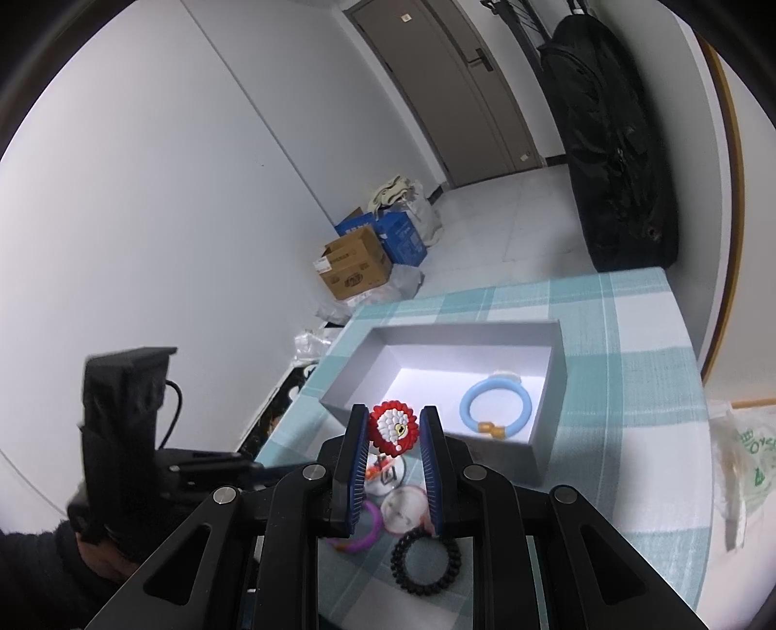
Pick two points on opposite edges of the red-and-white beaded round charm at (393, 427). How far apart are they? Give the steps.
Physical span ≈ 2.2 cm
Endpoints: (393, 400), (393, 456)
Span in the image = 456 - 400 = 56 px
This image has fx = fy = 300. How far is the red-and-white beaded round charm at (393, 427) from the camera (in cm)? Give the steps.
Distance = focal length × physical span / span in the image = 300 × 2.2 / 56 = 11.8 cm
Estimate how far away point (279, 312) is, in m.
1.182
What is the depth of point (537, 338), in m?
0.204
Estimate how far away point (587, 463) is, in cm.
15.8
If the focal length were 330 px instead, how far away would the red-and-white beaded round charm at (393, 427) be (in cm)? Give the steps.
Distance = focal length × physical span / span in the image = 330 × 2.2 / 56 = 13.0 cm
